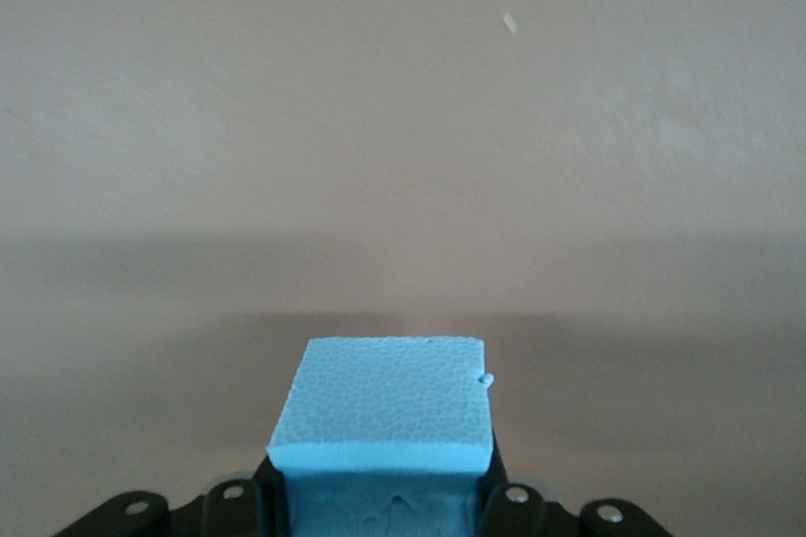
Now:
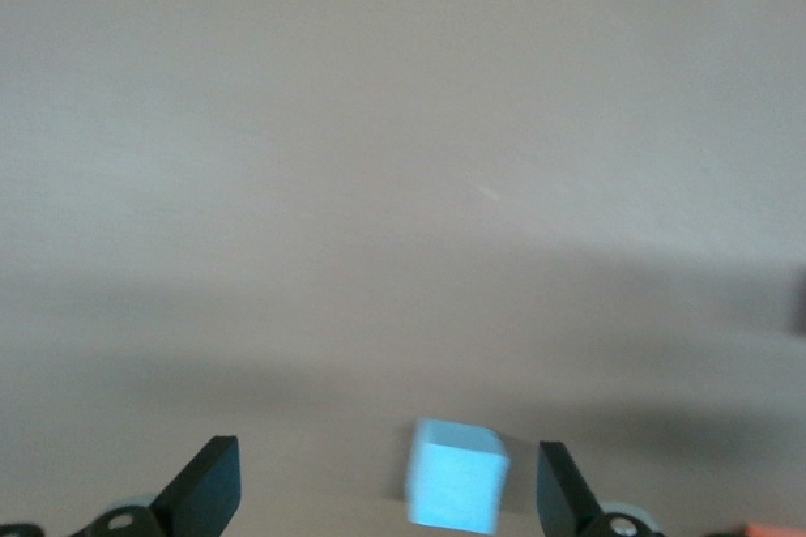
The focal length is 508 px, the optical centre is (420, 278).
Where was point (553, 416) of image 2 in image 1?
[641, 368]
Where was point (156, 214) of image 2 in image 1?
out of view
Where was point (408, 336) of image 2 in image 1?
[404, 269]
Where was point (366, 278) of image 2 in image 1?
[329, 187]
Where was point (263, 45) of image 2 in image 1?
out of view
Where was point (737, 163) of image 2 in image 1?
out of view
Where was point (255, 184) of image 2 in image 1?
[135, 56]
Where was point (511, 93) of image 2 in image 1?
out of view
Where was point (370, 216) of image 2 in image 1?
[321, 84]
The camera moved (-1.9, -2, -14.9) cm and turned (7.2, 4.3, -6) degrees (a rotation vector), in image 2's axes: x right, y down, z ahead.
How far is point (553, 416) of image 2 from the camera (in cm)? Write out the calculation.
Same point in image 1: (641, 368)
Lens distortion: small
With the camera's turn undone = (641, 368) rotated by (-7.2, -4.3, 6) degrees = (590, 453)
Disparity in x = 590 - 553 = 37 px
Pixels from centre = 590 - 420 = 170 px
Depth = (focal length * move right - pixels from centre * move ahead) / disparity = (508 * (-1.9) - 170 * (-14.9)) / 37 = (-965.2 - (-2533)) / 37 = 1567.8 / 37 = 42.4 cm
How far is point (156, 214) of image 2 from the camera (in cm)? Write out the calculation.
Same point in image 1: out of view, so can't triangulate
Depth by eye ≈ 39.9 cm
